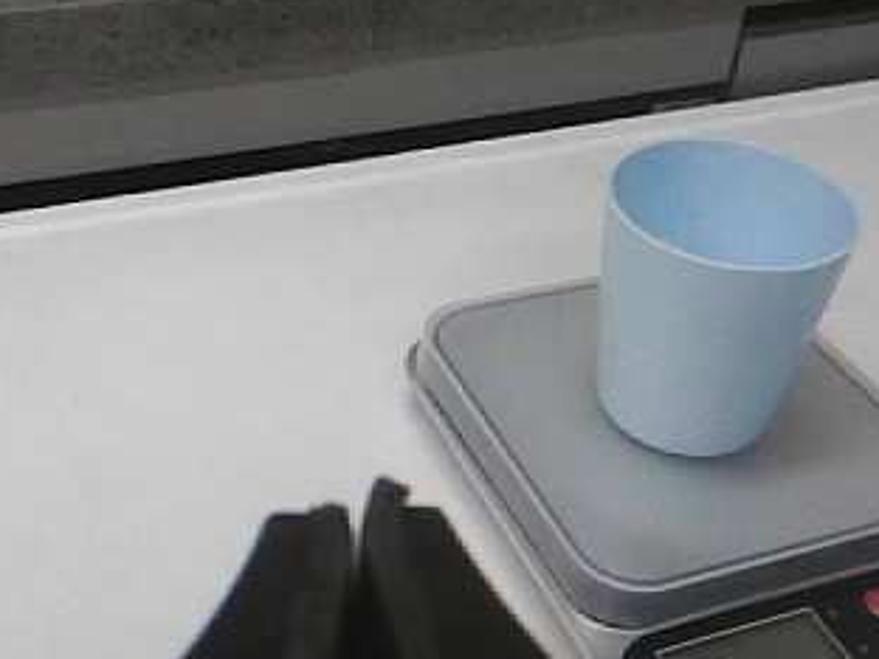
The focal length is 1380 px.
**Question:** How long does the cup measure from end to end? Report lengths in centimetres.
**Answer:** 10.2

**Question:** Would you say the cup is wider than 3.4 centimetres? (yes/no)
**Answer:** Yes

